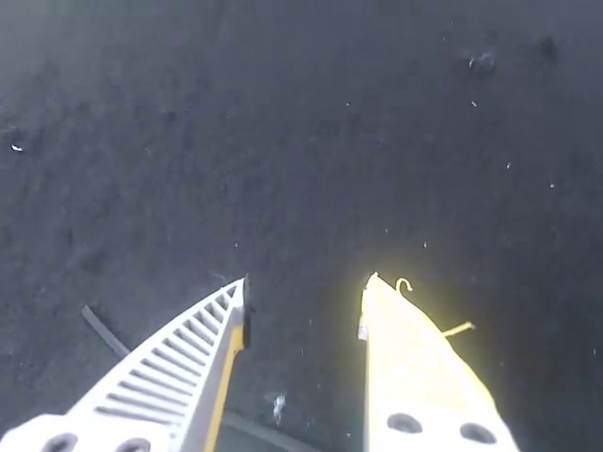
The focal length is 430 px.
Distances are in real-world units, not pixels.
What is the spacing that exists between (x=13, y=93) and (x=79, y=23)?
7.0 cm

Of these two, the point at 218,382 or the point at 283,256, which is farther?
the point at 283,256

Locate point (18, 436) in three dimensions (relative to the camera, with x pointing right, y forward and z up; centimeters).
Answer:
(-4.2, 6.6, -3.4)

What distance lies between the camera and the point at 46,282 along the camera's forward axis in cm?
20.1

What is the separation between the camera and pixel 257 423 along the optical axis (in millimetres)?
170

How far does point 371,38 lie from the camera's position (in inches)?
10.98

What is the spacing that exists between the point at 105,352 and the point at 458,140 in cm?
20.5

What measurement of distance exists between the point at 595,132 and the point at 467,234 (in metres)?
0.104

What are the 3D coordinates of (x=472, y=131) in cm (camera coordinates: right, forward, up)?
(10.1, 23.9, 4.9)

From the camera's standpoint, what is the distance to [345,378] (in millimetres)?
178

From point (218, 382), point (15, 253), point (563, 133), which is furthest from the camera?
point (563, 133)

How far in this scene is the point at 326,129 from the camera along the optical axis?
0.794 feet

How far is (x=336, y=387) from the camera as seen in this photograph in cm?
17.6

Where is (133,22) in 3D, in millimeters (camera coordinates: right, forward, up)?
(-106, 291, 133)

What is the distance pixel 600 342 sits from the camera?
0.182 metres

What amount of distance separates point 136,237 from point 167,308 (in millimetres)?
41

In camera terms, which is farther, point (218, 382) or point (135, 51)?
point (135, 51)

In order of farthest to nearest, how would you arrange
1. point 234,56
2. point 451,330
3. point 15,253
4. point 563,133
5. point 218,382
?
point 234,56, point 563,133, point 15,253, point 451,330, point 218,382

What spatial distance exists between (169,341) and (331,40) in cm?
23.9

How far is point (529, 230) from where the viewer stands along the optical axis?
0.685ft

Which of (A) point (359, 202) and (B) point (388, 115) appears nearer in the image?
(A) point (359, 202)

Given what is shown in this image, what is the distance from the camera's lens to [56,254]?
20.8cm

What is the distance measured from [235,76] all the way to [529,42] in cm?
18.7
